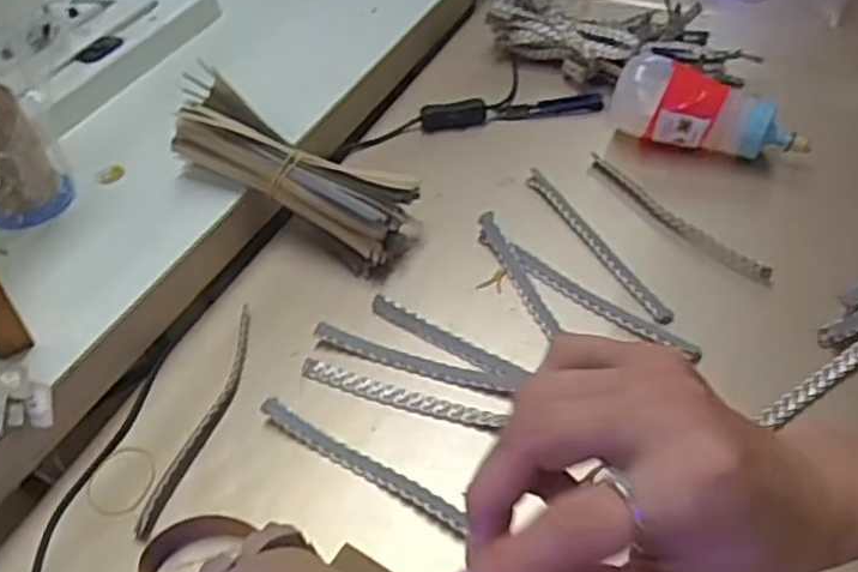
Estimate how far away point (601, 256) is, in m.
0.604
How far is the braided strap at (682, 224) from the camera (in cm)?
61.7
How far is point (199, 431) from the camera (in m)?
0.523
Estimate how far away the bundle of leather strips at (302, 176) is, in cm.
62.5
